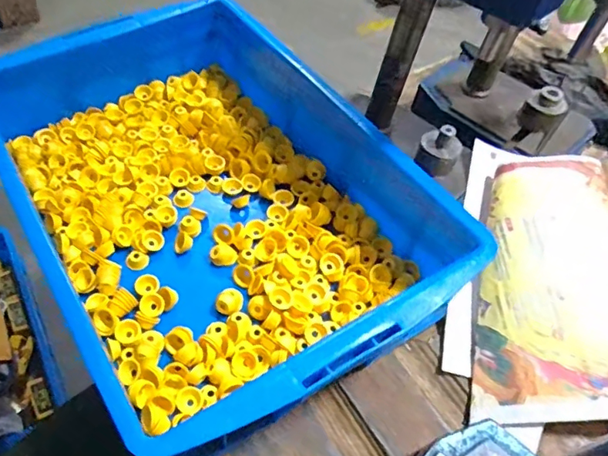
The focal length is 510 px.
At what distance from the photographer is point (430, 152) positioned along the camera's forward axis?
0.598 m

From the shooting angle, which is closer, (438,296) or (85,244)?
(438,296)

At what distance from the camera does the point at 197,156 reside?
62.4 cm

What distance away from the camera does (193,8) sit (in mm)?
657

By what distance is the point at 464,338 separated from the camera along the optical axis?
53.4 cm

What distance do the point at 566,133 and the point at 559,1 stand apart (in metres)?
0.237

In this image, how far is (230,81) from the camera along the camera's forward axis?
691mm

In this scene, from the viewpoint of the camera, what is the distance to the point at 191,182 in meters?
0.606

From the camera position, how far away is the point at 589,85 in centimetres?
76.6

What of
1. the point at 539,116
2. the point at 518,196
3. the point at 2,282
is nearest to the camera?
the point at 518,196

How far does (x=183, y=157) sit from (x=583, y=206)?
0.437 metres

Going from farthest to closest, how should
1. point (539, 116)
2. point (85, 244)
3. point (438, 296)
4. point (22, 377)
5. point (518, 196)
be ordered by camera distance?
point (22, 377) > point (539, 116) > point (518, 196) > point (85, 244) > point (438, 296)

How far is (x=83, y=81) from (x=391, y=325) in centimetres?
47.8

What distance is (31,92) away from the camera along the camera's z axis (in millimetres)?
568

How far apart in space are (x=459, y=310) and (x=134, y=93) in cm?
48.6

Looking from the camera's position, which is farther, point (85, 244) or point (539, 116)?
point (539, 116)

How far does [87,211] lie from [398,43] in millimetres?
382

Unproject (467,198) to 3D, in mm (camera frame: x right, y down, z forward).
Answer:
(177, -32, 606)

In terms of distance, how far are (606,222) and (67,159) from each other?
0.595 metres

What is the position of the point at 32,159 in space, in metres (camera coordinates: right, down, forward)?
(-0.334, -0.086, 0.589)

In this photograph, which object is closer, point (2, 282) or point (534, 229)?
point (534, 229)

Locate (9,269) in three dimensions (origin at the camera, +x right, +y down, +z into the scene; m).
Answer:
(-0.641, 0.091, 1.030)

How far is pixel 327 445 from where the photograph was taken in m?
0.466
